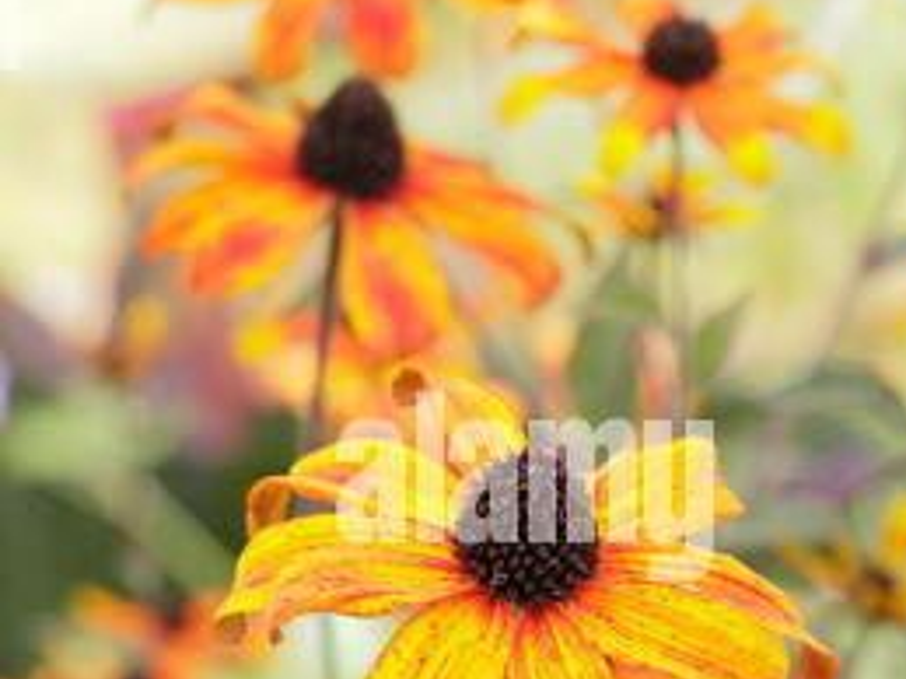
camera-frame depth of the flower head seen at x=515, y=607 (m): 0.26
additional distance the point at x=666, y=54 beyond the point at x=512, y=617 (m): 0.08
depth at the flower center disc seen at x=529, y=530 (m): 0.27
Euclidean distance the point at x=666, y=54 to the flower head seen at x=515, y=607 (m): 0.10
